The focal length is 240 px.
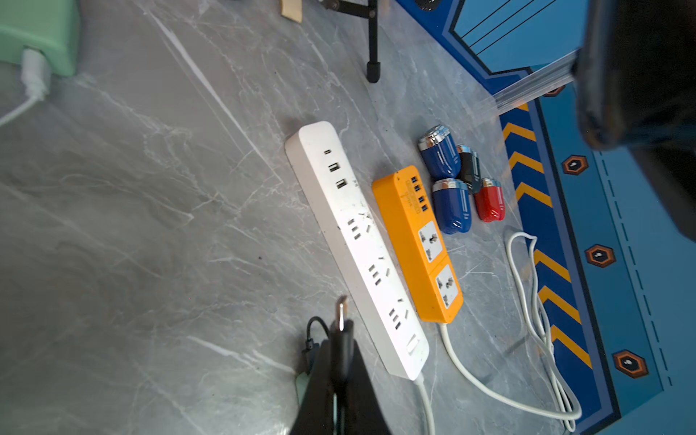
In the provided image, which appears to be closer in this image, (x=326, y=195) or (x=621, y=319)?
(x=326, y=195)

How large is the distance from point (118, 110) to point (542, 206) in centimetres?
79.3

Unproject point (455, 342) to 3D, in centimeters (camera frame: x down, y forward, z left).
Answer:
(15.3, 30.9, -14.7)

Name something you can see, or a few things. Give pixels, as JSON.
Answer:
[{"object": "trailing cable", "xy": [309, 334]}]

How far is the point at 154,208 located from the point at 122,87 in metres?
0.071

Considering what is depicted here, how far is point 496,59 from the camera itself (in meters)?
0.576

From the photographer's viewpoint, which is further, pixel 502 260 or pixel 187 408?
pixel 502 260

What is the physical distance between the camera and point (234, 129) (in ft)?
0.599

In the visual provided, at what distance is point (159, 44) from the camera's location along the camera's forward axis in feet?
0.531

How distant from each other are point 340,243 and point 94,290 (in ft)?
0.483

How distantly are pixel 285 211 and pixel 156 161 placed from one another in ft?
0.287

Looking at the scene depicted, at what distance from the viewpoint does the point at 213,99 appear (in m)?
0.177

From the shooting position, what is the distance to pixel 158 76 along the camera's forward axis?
158mm

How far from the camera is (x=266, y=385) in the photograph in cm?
16.2

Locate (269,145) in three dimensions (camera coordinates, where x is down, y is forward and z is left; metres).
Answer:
(-0.052, 0.198, 0.058)

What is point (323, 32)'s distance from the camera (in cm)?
26.6

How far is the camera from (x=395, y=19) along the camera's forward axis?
378 millimetres

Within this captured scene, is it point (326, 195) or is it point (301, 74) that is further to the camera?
point (301, 74)
